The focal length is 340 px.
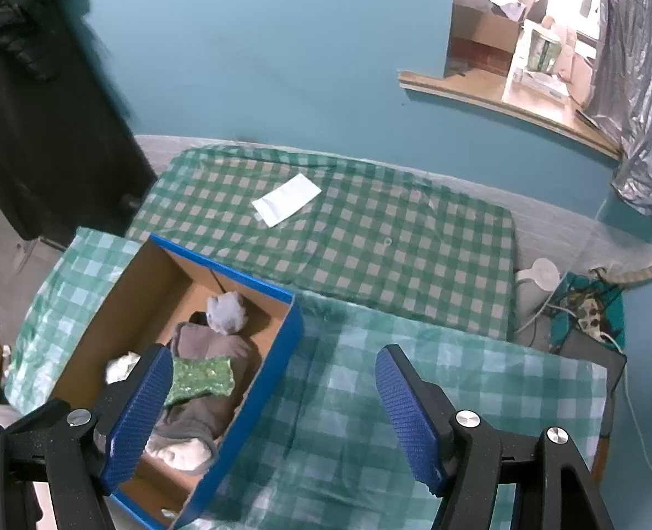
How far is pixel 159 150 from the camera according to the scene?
1205 millimetres

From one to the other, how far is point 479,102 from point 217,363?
30.05 inches

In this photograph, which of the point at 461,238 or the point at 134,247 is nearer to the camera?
the point at 134,247

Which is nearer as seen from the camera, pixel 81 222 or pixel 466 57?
pixel 466 57

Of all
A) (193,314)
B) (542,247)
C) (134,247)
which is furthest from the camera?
(542,247)

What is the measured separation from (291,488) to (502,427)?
0.29 m

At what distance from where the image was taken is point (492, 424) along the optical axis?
38.3 cm

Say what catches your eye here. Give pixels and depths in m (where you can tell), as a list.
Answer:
- box [272,375]
- green cloth [201,375]: 0.330 m

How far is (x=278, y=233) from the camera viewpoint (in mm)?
954

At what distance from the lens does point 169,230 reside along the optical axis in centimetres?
97.5

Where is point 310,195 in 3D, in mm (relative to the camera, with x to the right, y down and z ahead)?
(-44, -206, 995)

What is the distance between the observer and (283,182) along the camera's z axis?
3.406ft

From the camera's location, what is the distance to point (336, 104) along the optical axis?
2.785 feet

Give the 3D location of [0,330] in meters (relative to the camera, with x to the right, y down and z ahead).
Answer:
(-1.732, 0.370, 1.180)

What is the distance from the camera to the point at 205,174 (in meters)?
1.08

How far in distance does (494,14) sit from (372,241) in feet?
2.30

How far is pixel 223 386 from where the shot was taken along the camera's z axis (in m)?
0.32

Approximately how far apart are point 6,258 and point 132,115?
1.39 meters
